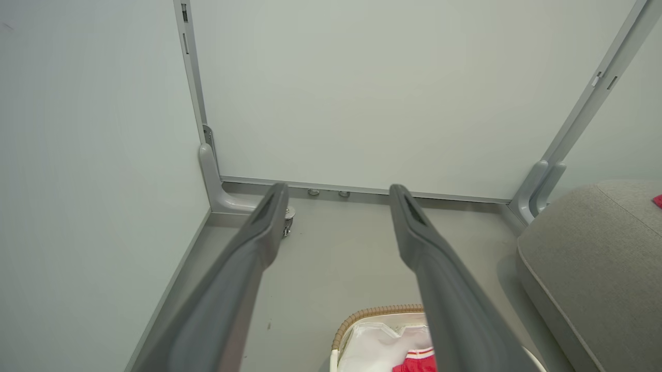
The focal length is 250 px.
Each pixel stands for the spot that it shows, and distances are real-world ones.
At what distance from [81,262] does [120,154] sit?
0.438ft

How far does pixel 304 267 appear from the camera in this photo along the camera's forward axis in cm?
61.5

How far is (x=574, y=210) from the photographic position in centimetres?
47.7

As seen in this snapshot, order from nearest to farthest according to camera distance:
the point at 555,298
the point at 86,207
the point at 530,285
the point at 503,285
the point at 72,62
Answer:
the point at 72,62 → the point at 86,207 → the point at 555,298 → the point at 530,285 → the point at 503,285

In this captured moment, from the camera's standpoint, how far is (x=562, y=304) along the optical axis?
467 millimetres

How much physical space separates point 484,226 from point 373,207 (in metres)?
0.368

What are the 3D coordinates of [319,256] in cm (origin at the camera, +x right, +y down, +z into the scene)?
(-3.3, 20.8, 64.8)

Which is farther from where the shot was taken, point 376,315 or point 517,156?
point 517,156

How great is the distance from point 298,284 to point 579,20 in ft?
2.851

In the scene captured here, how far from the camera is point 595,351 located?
1.300 ft

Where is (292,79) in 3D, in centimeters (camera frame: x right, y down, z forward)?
(-9.2, -22.3, 58.2)

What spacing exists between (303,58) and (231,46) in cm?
15.7

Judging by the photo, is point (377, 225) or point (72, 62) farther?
point (377, 225)

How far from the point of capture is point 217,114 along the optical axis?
0.624 metres

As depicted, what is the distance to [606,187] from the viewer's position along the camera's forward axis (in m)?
0.467

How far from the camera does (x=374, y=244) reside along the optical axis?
0.701 m

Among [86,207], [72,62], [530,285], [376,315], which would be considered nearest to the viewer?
[72,62]

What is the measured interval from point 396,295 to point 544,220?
1.203 feet

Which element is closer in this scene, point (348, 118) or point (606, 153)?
point (348, 118)

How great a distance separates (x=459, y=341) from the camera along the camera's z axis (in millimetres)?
54

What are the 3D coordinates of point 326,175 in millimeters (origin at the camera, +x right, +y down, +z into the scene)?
(-18, 0, 745)

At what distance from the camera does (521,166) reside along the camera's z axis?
0.749 meters

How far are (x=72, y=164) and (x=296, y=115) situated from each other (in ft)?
1.479
